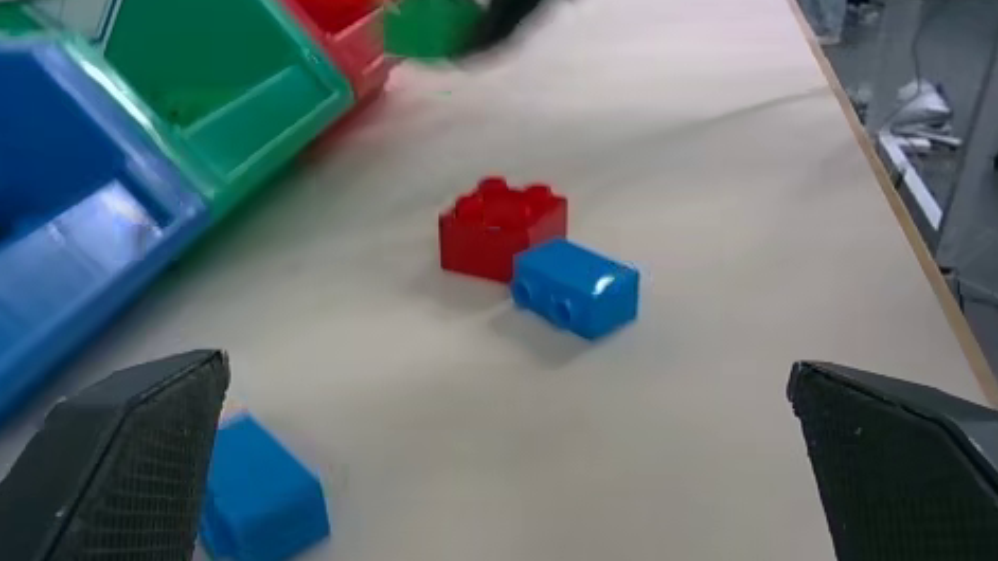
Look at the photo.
The true length of the block located at (x=566, y=284), not its pixel size, is 3.8 cm.
The camera is separated from the block located at (x=566, y=284) by 23.7 cm.
The estimated width of the block located at (x=566, y=284) is 2.4 cm.
